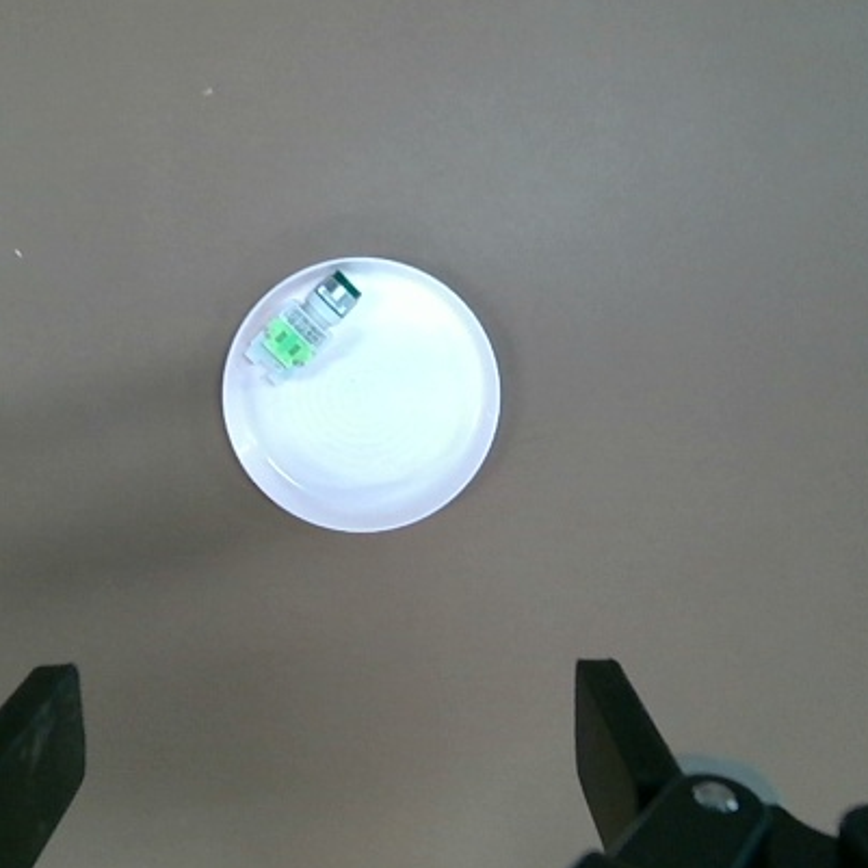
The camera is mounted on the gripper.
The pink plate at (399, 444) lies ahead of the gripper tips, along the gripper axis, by 0.41 m.
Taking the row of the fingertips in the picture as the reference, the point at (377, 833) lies below it.
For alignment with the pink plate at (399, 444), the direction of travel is right.
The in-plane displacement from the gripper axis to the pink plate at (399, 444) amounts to 0.03 m right and 0.04 m down.
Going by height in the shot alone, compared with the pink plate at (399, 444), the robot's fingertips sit lower.
